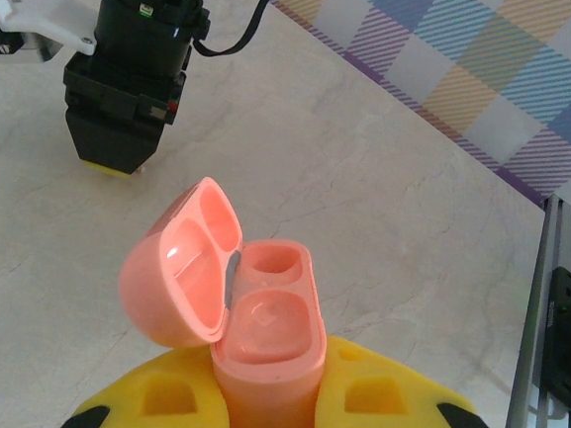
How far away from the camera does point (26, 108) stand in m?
0.32

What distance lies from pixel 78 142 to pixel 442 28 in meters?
0.61

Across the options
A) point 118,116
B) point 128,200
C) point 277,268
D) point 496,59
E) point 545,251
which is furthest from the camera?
point 496,59

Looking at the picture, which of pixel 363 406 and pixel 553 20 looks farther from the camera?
pixel 553 20

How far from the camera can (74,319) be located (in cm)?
23.0

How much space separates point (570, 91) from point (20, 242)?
28.48 inches

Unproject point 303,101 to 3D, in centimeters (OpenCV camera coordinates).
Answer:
(2.3, -15.0, 51.9)

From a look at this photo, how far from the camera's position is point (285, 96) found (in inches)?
19.99

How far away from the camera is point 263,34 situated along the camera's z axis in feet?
1.99

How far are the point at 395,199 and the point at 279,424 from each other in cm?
41.7

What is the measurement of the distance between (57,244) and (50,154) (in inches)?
3.44

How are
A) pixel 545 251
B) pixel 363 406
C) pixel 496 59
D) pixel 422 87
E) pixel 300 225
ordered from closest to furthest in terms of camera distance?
pixel 363 406 < pixel 300 225 < pixel 545 251 < pixel 496 59 < pixel 422 87

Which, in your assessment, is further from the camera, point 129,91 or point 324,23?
point 324,23

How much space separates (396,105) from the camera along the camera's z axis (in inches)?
25.04

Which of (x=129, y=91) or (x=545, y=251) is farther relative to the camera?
(x=545, y=251)

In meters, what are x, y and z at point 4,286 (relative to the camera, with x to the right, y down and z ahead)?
(-0.170, 0.044, 0.225)

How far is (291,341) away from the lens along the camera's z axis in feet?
0.23

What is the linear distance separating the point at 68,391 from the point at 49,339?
0.03 m

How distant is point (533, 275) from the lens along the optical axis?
48.0 centimetres

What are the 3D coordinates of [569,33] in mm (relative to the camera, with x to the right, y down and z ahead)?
(404, -258, 568)

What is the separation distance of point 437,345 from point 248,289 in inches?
12.09

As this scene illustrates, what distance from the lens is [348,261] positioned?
1.183 ft

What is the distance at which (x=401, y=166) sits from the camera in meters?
0.51
